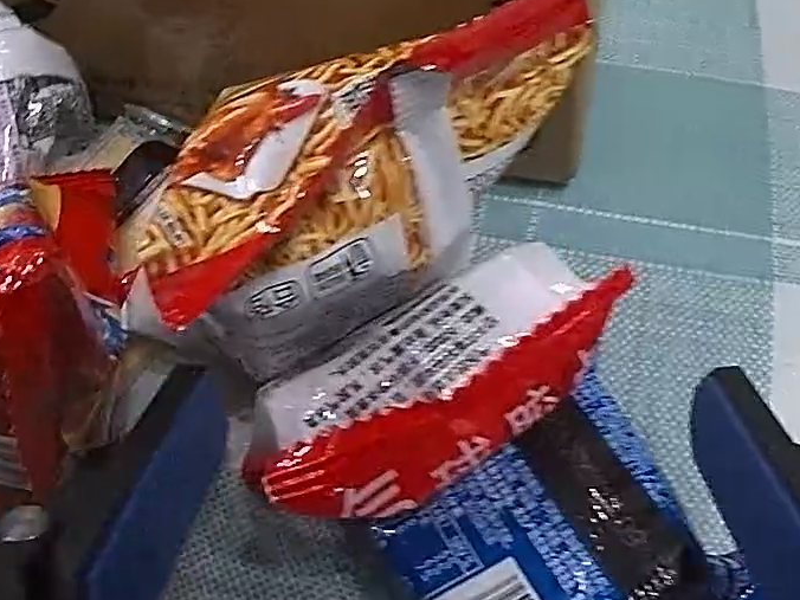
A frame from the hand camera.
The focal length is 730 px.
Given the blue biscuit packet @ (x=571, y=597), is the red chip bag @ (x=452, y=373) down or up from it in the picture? up
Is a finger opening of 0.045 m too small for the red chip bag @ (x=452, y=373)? no
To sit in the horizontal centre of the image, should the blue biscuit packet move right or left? left
